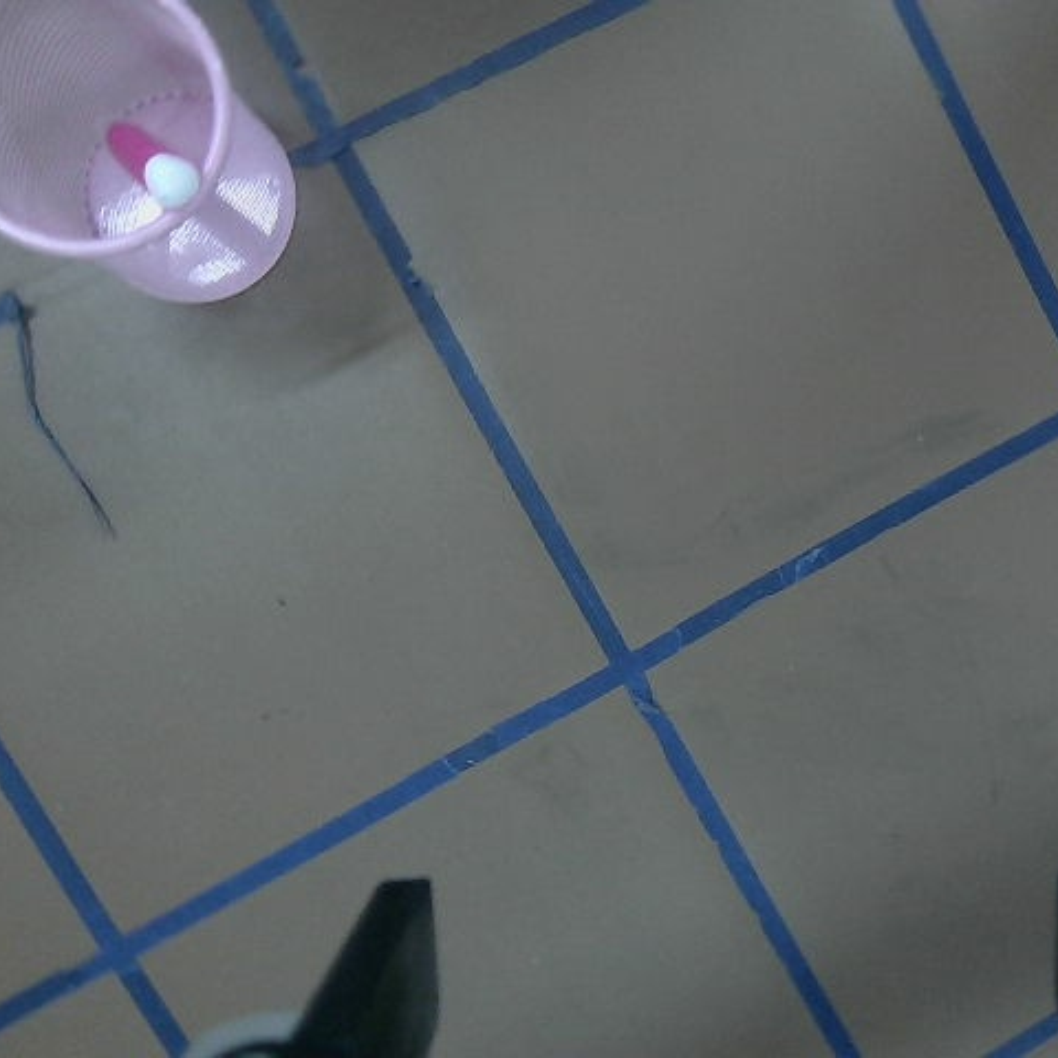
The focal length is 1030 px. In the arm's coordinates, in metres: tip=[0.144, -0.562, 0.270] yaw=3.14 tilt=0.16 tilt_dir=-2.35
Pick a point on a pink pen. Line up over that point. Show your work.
Pink pen: at (166, 175)
Going straight down, the gripper lands at: (620, 670)
Gap right in the picture: about -0.136 m
Gap up in the picture: about 0.165 m
Picture right, in the arm's axes = (cos(yaw), sin(yaw)) = (cos(3.14), sin(3.14)) = (-1.000, 0.002)
Picture up, in the arm's axes = (-sin(yaw), cos(yaw)) = (-0.002, -1.000)
Move = gap right * picture right + gap up * picture up = -0.136 * (-1.000, 0.002) + 0.165 * (-0.002, -1.000) = (0.136, -0.165) m
Target = tip + move = (0.144, -0.562) + (0.136, -0.165) = (0.280, -0.727) m
Distance to move = sqrt(0.136^2 + (-0.165)^2) = 0.214 m
Already lined up (within 0.02 m)? 0.214 >= 0.02, so no
